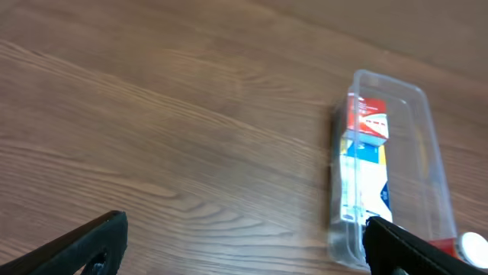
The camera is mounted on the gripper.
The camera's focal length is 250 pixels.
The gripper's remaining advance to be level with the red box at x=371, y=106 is 14 inches.
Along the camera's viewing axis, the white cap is 10 inches out.
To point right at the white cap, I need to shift 10 inches right and 6 inches down.
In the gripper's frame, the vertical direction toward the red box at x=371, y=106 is down.
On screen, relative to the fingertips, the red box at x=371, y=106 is higher.
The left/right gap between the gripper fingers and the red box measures 9 inches right.
